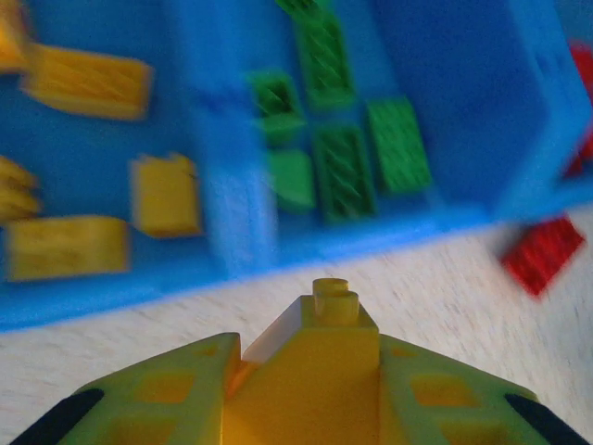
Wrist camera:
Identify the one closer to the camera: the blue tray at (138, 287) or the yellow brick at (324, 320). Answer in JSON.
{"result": "yellow brick"}
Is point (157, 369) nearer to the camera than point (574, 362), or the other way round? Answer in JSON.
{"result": "point (157, 369)"}
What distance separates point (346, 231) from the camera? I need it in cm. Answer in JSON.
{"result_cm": 19.1}
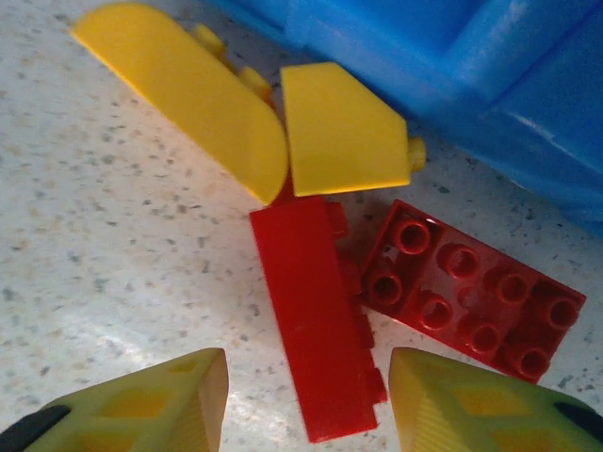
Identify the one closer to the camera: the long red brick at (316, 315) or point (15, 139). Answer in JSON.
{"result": "long red brick at (316, 315)"}
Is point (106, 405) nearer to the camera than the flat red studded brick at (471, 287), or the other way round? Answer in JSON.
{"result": "point (106, 405)"}
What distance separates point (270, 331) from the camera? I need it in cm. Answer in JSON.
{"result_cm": 12.6}
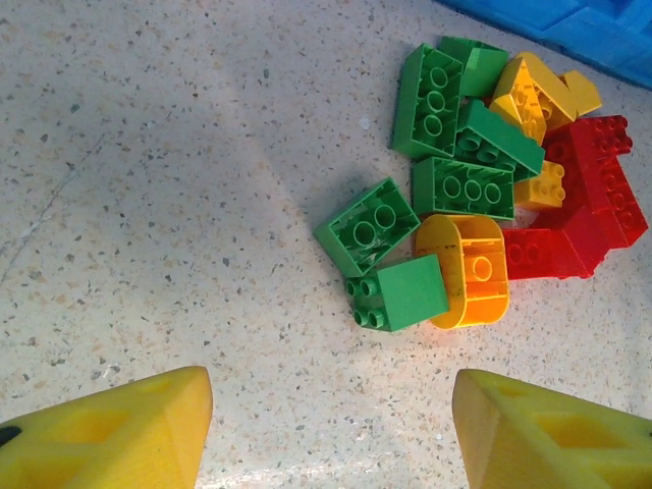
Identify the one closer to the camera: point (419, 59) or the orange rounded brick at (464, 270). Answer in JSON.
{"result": "orange rounded brick at (464, 270)"}
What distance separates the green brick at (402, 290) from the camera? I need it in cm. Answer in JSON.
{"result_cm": 19.8}
